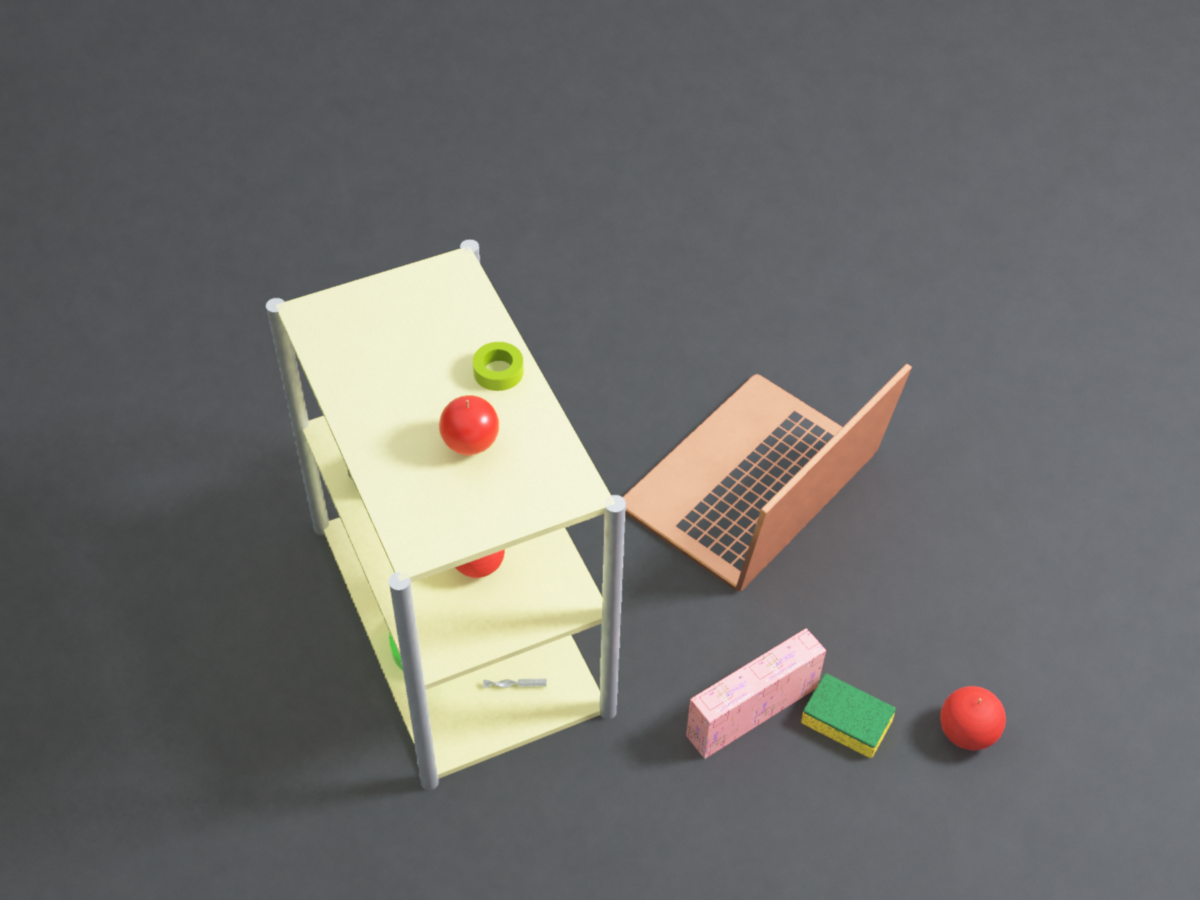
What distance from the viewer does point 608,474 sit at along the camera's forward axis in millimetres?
2211

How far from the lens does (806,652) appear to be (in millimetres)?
1937

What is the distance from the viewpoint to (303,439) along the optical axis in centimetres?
198.4

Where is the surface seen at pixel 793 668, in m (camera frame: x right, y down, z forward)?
(0.229, 0.258, 1.923)

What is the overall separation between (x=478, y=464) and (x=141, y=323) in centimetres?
90.4

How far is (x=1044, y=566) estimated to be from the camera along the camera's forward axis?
2127 millimetres

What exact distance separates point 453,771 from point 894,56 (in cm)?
150.9

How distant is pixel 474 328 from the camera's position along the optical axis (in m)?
1.79

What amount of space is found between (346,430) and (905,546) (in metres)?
0.81

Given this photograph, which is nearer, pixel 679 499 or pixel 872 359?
pixel 679 499

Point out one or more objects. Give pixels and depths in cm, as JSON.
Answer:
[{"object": "box", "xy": [754, 693], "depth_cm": 190.1}, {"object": "laptop", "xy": [749, 470], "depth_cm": 220.3}]

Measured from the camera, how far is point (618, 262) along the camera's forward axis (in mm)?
2461

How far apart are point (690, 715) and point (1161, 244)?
3.748 feet

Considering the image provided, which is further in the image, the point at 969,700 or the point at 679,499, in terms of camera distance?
the point at 679,499

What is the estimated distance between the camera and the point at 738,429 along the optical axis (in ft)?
7.37

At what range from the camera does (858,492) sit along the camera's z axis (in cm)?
219.8

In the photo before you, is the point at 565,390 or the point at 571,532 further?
the point at 565,390

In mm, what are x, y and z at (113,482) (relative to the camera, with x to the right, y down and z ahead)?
(-656, 44, 2191)
